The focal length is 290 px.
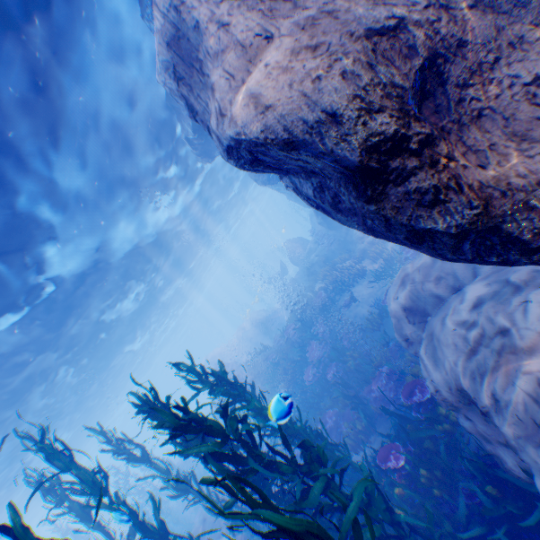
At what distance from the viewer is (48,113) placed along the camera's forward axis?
7.25 metres

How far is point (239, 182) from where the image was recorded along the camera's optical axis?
31.0 metres

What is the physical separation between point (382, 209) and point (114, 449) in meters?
10.0

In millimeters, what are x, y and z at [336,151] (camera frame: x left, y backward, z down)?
(-587, -2512, -1042)

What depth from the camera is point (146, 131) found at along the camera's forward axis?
11235 mm

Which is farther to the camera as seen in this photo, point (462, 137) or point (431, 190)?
point (462, 137)

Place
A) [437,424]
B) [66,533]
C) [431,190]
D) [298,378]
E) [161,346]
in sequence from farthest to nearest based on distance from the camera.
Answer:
[161,346], [66,533], [298,378], [437,424], [431,190]

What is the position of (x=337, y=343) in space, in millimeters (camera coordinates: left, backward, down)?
(-3444, -14570, 3711)

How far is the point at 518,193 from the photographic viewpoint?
8.10ft

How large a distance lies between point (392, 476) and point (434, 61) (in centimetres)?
793

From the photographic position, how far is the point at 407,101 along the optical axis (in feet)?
8.73

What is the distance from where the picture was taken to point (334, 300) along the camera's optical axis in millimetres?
17211

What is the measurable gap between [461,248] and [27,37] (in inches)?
346

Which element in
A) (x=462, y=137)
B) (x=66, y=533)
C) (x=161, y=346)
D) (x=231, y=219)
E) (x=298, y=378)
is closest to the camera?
(x=462, y=137)

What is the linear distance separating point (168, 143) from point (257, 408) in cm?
1197

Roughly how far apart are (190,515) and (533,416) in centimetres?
2699

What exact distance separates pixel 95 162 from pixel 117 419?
5828 centimetres

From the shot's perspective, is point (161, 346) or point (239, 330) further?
point (161, 346)

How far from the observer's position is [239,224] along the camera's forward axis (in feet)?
164

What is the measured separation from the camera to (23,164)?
24.4ft

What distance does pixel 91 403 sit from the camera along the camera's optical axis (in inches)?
1137

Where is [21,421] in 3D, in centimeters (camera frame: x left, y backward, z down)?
(1416, -1647, 863)

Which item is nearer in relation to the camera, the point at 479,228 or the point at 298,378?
the point at 479,228
